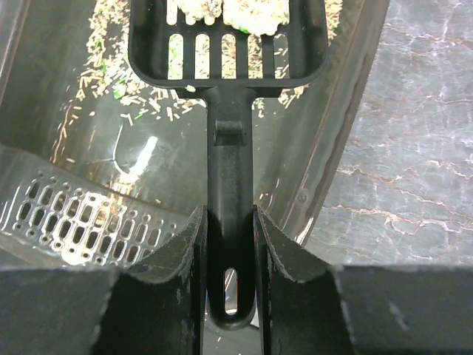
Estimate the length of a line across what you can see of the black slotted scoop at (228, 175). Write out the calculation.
Real size ~ 16.1 cm
Edge pixels: (228, 26), (228, 329)
Size in the image = 329 - 26 = 303 px
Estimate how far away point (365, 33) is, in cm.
19.1
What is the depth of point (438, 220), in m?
0.30
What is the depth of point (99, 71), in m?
0.27
